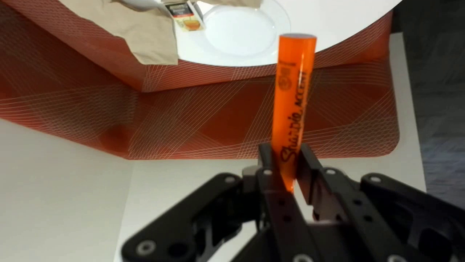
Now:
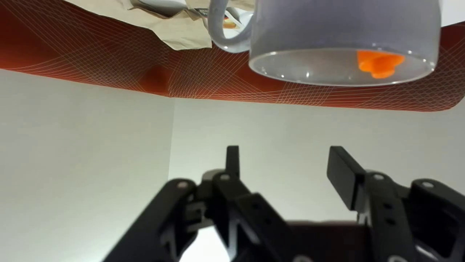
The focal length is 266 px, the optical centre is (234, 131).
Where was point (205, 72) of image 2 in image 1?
[168, 131]
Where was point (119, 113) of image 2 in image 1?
[71, 171]
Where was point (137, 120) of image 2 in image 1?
[89, 181]
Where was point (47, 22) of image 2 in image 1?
[16, 62]
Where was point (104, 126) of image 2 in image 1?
[51, 184]
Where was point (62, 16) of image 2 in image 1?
[32, 60]
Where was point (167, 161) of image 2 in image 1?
[117, 234]
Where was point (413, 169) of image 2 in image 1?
hidden
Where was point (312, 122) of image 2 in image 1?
hidden
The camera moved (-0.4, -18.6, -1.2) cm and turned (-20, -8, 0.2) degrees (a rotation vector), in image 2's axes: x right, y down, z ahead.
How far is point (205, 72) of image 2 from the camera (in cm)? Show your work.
Match in image 1: (168, 131)
Lens distortion: small
Without the rotation = (168, 131) rotated by (20, 8, -0.2) degrees = (204, 35)
Disparity in y = 35 − 72 = -37 px
Pixels from centre = 35 − 131 = -96 px
Depth = (focal length × move down − pixels from centre × move ahead) ÷ disparity = (266 × (-18.6) − (-96) × (-1.2)) ÷ (-37) = (-4947.6 − 115.2) ÷ (-37) = -5062.8 ÷ (-37) = 136.8 cm
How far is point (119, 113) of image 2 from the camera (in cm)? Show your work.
Match in image 1: (71, 171)
Lens distortion: small
Without the rotation = (71, 171) rotated by (20, 8, -0.2) degrees = (117, 78)
Disparity in y = 78 − 113 = -35 px
Pixels from centre = 78 − 131 = -53 px
Depth = (focal length × move down − pixels from centre × move ahead) ÷ disparity = (266 × (-18.6) − (-53) × (-1.2)) ÷ (-35) = (-4947.6 − 63.6) ÷ (-35) = -5011.2 ÷ (-35) = 143.2 cm
